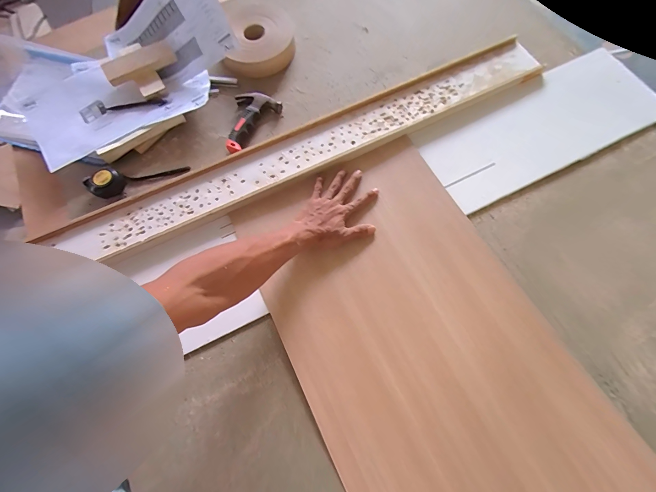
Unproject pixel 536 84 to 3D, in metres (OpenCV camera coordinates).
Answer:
(0.478, -0.372, 0.685)

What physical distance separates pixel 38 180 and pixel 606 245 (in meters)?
1.196

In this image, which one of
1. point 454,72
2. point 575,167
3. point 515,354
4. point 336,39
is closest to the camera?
point 515,354

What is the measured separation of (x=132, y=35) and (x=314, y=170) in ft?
1.924

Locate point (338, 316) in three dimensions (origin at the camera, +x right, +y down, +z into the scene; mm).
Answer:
(19, 126, 537)

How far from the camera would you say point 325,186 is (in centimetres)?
61.6

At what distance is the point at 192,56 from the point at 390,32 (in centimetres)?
50.1

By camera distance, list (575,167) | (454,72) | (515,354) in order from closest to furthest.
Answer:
(515,354) < (575,167) < (454,72)

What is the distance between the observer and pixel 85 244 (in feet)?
1.909

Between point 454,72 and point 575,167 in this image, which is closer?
point 575,167

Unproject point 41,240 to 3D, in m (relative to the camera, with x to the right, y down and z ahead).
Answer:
(-0.555, -0.010, 0.579)

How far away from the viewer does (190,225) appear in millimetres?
582

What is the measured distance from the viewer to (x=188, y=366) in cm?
51.8

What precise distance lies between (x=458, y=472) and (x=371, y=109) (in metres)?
0.696

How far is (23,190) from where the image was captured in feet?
2.286

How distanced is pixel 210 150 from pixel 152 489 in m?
0.633

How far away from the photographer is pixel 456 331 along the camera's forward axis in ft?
1.680

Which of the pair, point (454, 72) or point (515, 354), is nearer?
point (515, 354)

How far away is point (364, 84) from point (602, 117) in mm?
521

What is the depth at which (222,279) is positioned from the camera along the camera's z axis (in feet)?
1.187

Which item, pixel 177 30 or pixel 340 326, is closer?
pixel 340 326

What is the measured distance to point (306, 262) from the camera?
540 mm

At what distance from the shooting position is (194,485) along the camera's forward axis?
1.503 feet
